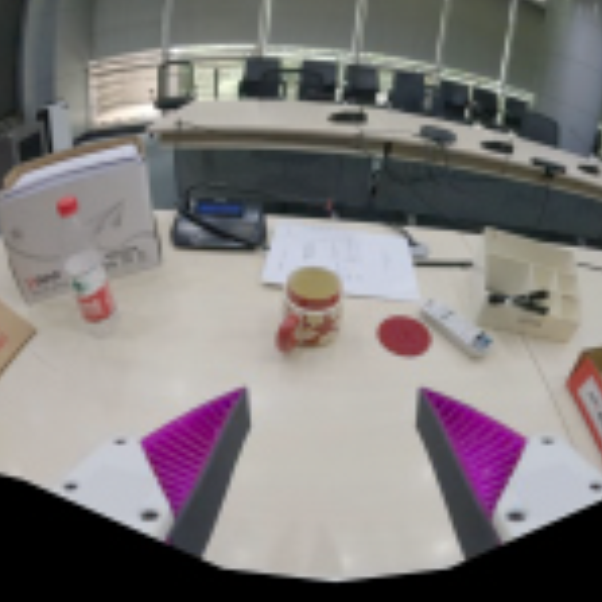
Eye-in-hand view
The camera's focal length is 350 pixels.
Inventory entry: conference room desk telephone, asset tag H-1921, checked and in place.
Could you work out the distance between the white box at (74, 220) and the point at (313, 305)? No need to be exact. -> About 1 foot apart.
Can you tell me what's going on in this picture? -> A gripper with purple-lined fingers faces a meeting-room table holding a mug, a bottle, papers, a desk phone, boxes and a red disc, with rows of chairs behind.
Is the red lid at (406, 333) out past 1 foot from the camera? -> Yes.
How far off is the point at (511, 187) from whoever took this picture? No need to be exact. -> Close to 6 feet.
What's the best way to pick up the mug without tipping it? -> Grip its handle, keeping it upright
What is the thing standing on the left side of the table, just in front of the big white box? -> It is a clear plastic bottle with a red cap and a red and white label.
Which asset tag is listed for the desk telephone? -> H-1921
Between the point at (523, 123) and the point at (313, 305), what's closest to the camera? -> The nearer one is the point at (313, 305).
